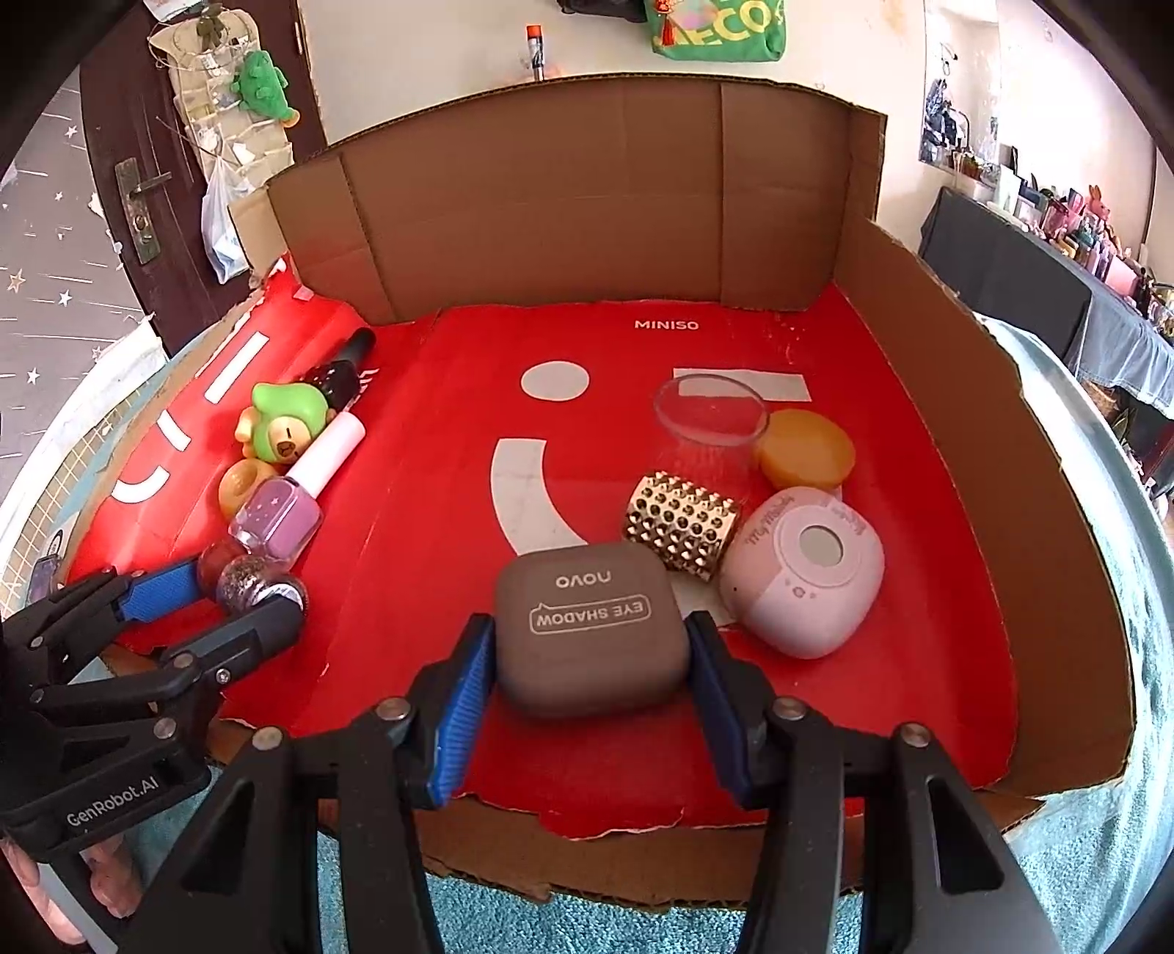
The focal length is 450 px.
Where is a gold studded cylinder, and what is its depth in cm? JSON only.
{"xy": [682, 525], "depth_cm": 12.6}
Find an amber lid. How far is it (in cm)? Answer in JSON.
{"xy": [807, 448], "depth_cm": 14.3}
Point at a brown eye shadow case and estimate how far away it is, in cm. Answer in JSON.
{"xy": [591, 624], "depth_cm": 10.7}
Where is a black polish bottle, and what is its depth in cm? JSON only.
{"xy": [340, 374], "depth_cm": 20.5}
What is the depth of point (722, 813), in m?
0.089
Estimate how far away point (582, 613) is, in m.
0.109
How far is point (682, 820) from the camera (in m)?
0.089
